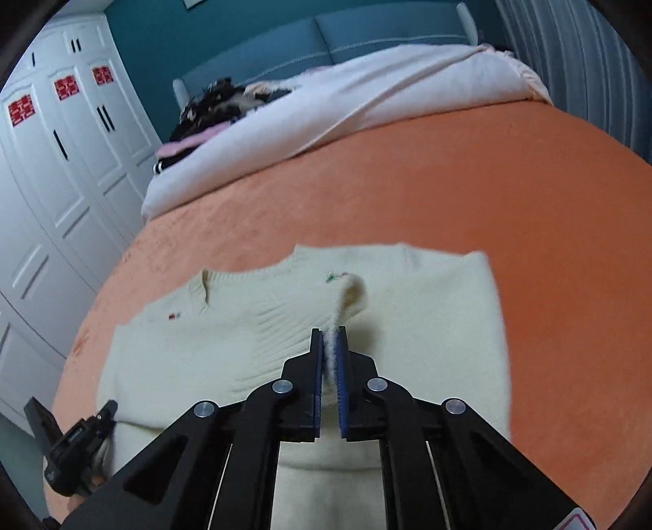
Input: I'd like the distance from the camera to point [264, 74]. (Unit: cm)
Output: 110.2
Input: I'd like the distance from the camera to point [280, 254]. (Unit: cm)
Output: 33.3
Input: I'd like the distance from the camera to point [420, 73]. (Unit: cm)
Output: 58.7
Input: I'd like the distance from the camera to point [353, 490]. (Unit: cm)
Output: 12.7
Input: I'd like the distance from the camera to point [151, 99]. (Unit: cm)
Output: 120.8
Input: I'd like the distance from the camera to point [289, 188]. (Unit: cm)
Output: 48.1
